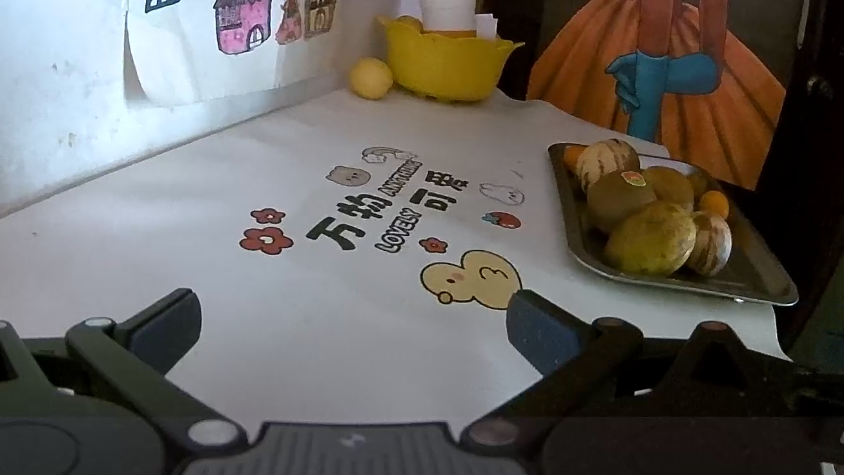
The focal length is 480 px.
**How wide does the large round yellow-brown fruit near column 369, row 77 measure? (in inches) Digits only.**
2.1

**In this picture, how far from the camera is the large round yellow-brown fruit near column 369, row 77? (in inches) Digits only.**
24.3

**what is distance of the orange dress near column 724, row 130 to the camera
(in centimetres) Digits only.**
80.4

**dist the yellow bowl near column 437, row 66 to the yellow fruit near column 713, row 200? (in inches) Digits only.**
15.5

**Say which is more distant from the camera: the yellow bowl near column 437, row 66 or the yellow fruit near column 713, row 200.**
yellow bowl

